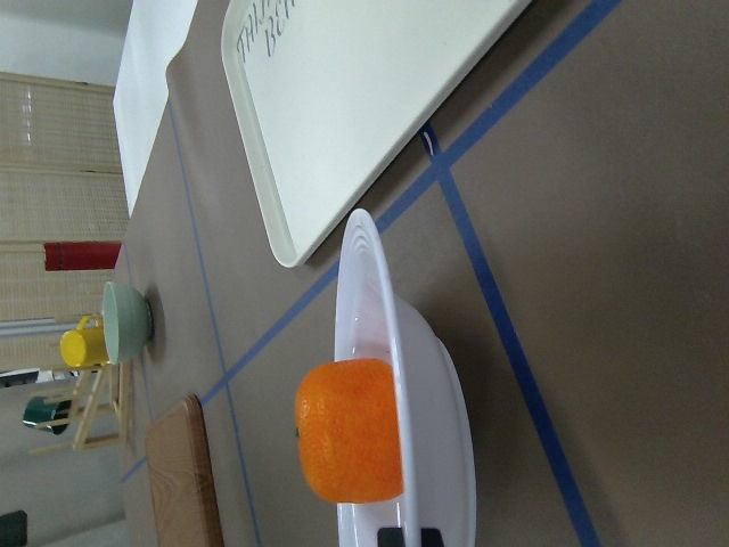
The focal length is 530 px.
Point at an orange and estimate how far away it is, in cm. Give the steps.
Pixel: (345, 398)
Opposite edges: (341, 361), (354, 502)
Size in pixels = sqrt((354 - 341)**2 + (502 - 361)**2) = 142 px
Physical size ~ 5.5 cm
Depth = focal length * physical size / size in pixels = 530 * 5.5 / 142 = 20.5 cm
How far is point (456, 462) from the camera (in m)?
0.162
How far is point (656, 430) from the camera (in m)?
0.195
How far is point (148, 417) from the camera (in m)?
0.915
